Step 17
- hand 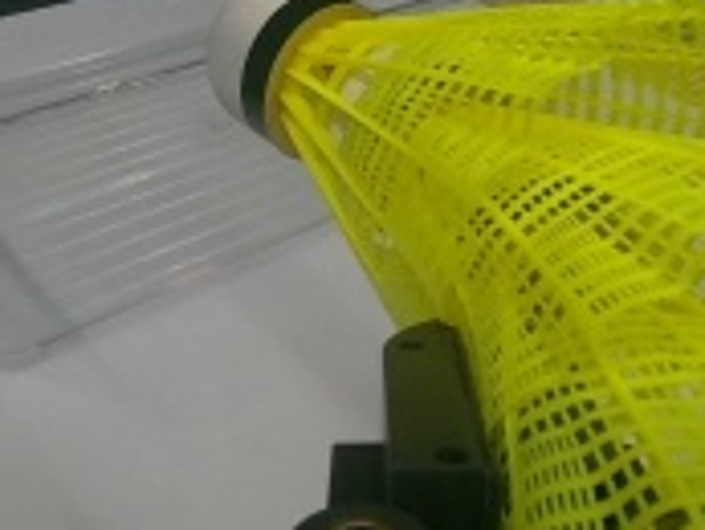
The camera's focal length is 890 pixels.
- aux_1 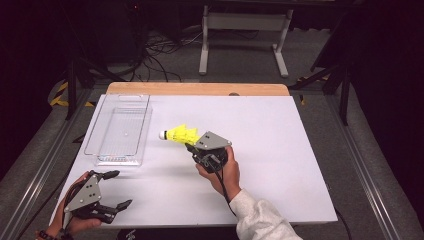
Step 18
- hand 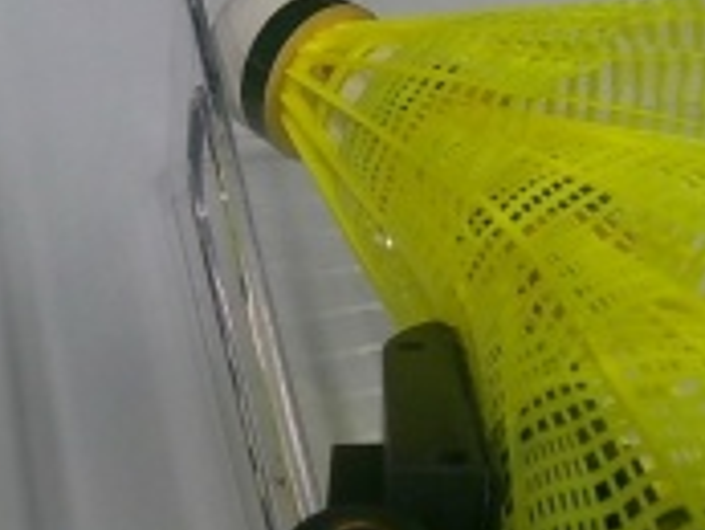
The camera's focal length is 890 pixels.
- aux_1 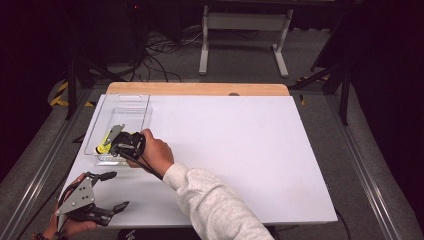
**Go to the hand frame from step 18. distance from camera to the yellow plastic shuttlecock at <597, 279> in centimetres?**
9.0

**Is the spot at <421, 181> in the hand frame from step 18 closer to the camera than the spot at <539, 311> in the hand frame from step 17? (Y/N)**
N

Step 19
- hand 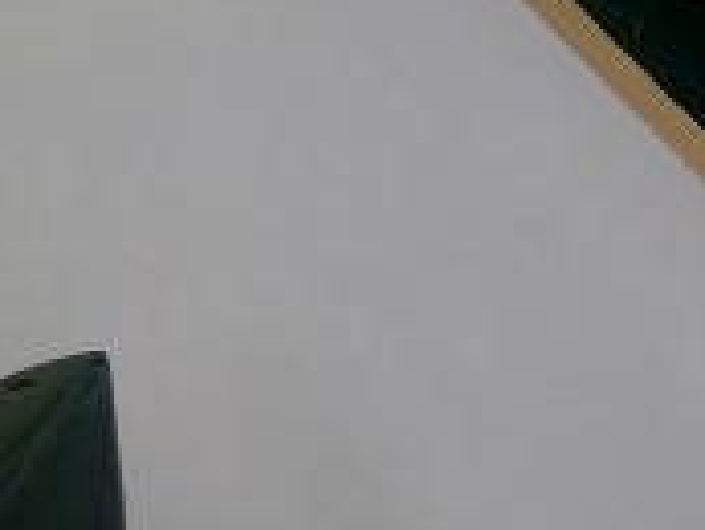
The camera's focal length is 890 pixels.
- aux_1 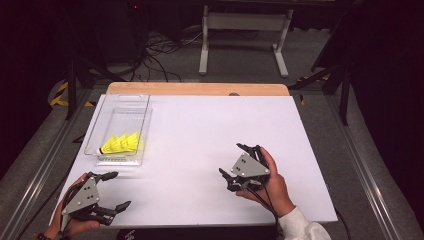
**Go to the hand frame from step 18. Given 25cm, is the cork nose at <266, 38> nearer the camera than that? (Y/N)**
Y

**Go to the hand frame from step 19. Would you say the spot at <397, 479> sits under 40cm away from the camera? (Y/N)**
Y

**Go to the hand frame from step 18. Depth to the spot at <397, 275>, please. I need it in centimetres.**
11.6

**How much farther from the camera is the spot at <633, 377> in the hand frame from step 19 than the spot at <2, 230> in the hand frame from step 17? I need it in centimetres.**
6.9

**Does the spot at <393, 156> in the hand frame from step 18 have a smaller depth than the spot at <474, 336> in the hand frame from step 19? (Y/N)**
Y

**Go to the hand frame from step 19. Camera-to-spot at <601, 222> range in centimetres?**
36.5

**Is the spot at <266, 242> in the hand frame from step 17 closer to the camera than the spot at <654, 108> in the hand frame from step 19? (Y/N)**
Y

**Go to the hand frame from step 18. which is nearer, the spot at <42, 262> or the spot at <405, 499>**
spot at <405, 499>

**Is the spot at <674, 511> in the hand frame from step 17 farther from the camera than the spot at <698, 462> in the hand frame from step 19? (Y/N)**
N

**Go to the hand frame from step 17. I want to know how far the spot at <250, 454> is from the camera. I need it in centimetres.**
24.0

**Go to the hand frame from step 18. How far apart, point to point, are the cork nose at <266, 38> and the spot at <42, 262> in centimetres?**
8.8

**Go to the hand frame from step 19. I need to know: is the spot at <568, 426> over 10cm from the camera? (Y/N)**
Y

